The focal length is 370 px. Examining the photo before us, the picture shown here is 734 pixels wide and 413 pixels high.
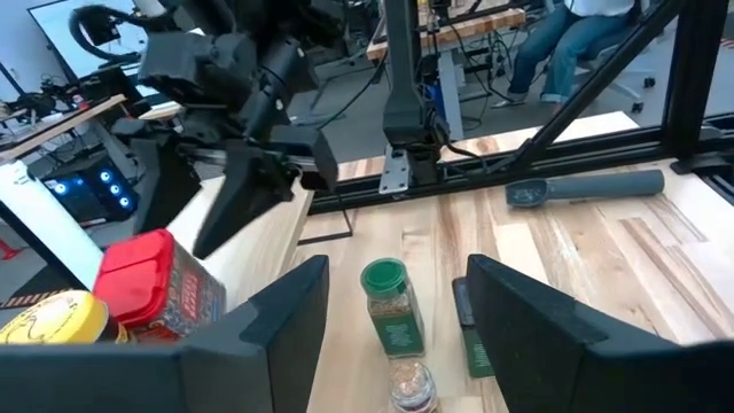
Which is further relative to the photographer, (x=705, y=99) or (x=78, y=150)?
(x=78, y=150)

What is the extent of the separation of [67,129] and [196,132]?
11.937ft

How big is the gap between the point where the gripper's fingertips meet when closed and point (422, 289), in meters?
0.37

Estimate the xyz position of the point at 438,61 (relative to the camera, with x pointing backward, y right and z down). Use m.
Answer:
(-2.026, 0.378, -0.812)

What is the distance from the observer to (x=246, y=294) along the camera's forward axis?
0.32 meters

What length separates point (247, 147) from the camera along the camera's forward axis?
246mm

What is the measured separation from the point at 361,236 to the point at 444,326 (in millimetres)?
222

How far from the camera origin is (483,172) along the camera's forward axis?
1.987ft

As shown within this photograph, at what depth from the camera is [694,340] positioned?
0.33 m

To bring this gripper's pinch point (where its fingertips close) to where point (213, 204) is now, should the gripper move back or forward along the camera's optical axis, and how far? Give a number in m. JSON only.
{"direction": "forward", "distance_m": 0.136}

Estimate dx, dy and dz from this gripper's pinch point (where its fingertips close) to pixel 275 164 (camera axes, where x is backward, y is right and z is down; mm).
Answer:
(-143, -74, -50)

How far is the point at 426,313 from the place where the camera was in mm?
438

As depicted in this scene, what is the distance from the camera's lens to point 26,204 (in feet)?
4.63

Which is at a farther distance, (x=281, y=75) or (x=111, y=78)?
(x=111, y=78)

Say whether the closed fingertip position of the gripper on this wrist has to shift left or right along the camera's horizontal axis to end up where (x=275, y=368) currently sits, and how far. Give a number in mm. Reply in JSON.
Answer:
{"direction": "left", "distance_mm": 26}

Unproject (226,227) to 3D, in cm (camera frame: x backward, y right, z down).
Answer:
(-24.9, -9.6, 1.2)

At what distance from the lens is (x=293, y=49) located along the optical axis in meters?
0.33

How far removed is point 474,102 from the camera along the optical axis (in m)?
2.99

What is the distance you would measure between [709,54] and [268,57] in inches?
20.79

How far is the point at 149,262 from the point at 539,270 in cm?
40.4

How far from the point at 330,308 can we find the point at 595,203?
1.278ft

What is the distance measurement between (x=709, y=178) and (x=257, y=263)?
583mm

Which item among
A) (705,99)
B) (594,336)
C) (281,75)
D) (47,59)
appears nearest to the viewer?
(594,336)

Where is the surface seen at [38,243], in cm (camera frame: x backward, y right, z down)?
(-146.7, -132.1, 13.5)

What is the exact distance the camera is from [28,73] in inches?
147.86

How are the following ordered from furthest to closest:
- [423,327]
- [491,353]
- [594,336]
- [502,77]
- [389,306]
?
[502,77] > [423,327] > [389,306] > [491,353] > [594,336]

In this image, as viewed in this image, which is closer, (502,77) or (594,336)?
(594,336)
